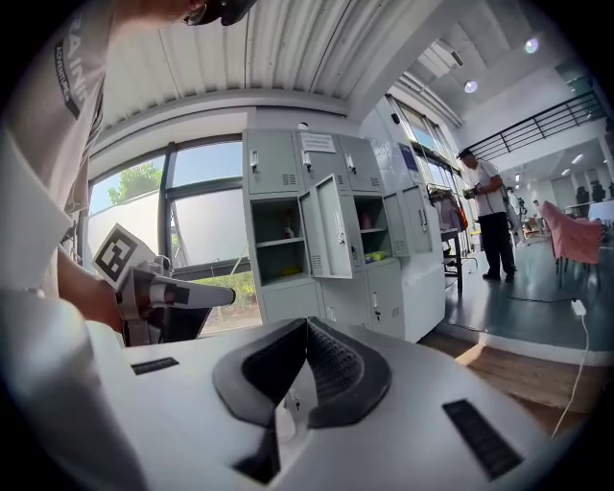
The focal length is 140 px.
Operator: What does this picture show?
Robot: It shows a wide-angle view past a gripper's black fingers towards grey lockers in a sunlit room, with people on either side.
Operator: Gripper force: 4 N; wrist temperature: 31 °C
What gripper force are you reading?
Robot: 4 N
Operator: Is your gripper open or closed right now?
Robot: The tips of its black fingers look closed together.
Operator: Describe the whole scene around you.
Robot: I'm in a bright room with a block of grey lockers ahead, some with their doors hanging open, next to large windows. On the left, someone close by is holding a device with a black and white square marker on it. On the right, a person in a white top and dark trousers stands on a shiny floor, near a chair with something pink on it.
Operator: Estimate depth: the surface at (212, 293). Give it in cm. No need to be exact. Spell it out.
Robot: sixteen centimetres
